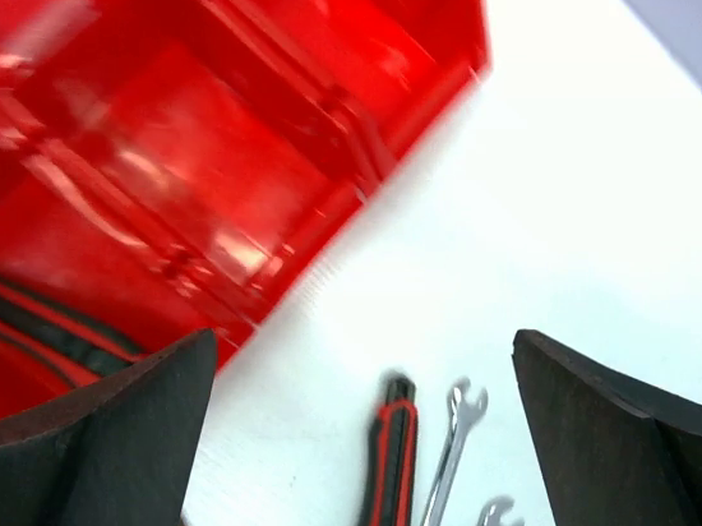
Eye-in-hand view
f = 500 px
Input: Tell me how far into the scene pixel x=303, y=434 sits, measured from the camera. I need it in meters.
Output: 0.337 meters
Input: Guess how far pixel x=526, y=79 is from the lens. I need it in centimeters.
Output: 37.9 centimeters
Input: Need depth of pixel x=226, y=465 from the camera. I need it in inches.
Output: 12.8 inches
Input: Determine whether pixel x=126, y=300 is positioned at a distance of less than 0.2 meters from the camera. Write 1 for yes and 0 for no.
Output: 0
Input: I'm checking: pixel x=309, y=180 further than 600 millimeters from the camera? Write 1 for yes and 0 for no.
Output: 0
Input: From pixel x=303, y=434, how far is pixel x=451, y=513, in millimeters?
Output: 124 millimeters
